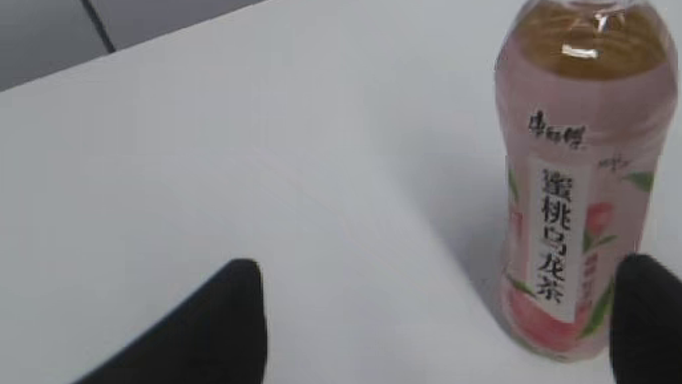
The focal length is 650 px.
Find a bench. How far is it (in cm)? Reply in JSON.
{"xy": [263, 161], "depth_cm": 43.1}
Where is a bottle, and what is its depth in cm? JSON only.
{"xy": [582, 161], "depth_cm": 22.0}
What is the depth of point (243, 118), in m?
0.464
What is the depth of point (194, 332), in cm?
9.3
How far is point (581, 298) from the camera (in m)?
0.272
